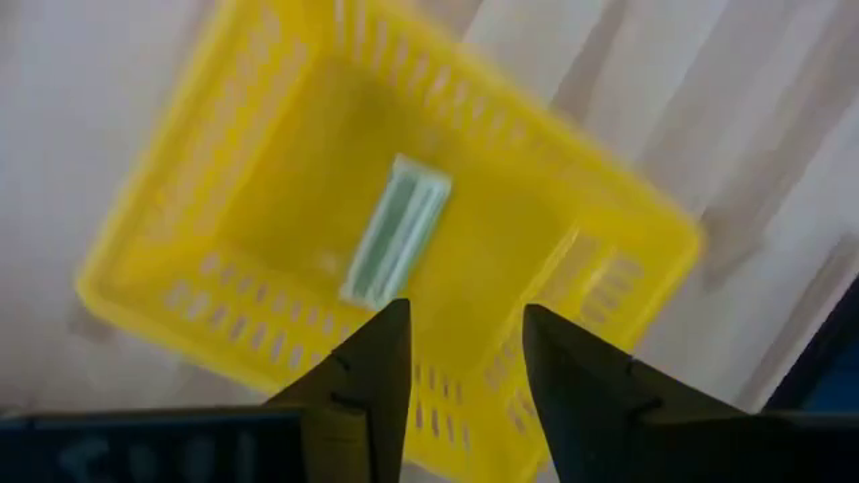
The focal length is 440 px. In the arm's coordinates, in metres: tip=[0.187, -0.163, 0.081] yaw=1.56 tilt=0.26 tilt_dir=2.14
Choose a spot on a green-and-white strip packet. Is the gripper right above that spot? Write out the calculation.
Green-and-white strip packet: at (416, 193)
Where the gripper would land: (421, 257)
Error right in the image ≈ -0.001 m
Error up in the image ≈ 0.026 m
Image right, in the arm's axes = (cos(yaw), sin(yaw)) = (cos(1.56), sin(1.56)) = (0.011, 1.000)
Image up, in the arm's axes = (-sin(yaw), cos(yaw)) = (-1.000, 0.011)
Move = error right · image right + error up · image up = -0.001 · (0.011, 1.000) + 0.026 · (-1.000, 0.011) = (-0.026, -0.001) m
New position = tip + move = (0.187, -0.163) + (-0.026, -0.001) = (0.161, -0.164) m
Distance to move = √((-0.026)² + (-0.001)²) = 0.026 m
Lined up (within 0.02 m)? 0.026 ≥ 0.02, so no
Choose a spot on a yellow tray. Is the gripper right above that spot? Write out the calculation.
Yellow tray: at (329, 86)
Where the gripper would land: (421, 257)
Error right in the image ≈ -0.033 m
Error up in the image ≈ 0.066 m
Image right, in the arm's axes = (cos(yaw), sin(yaw)) = (cos(1.56), sin(1.56)) = (0.011, 1.000)
Image up, in the arm's axes = (-sin(yaw), cos(yaw)) = (-1.000, 0.011)
Move = error right · image right + error up · image up = -0.033 · (0.011, 1.000) + 0.066 · (-1.000, 0.011) = (-0.066, -0.032) m
New position = tip + move = (0.187, -0.163) + (-0.066, -0.032) = (0.121, -0.195) m
Distance to move = √((-0.066)² + (-0.032)²) = 0.073 m
Lined up (within 0.02 m)? 0.073 ≥ 0.02, so no
